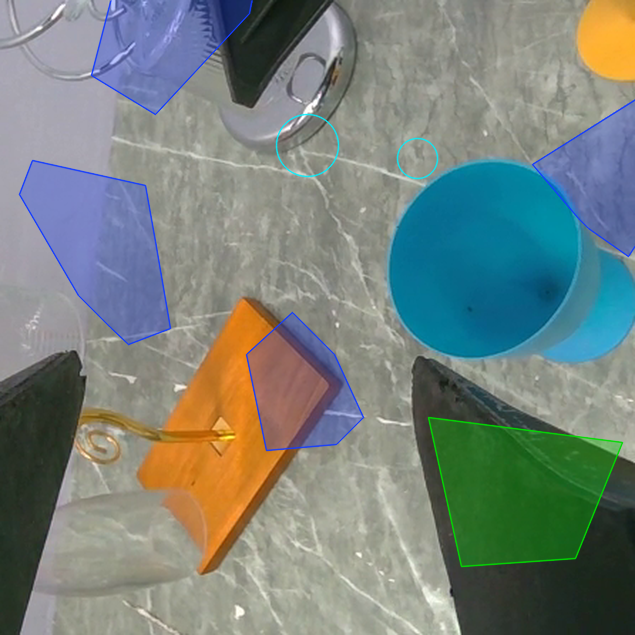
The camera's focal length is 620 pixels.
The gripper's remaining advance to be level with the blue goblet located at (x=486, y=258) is 14.2 centimeters.
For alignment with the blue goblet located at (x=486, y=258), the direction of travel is right.
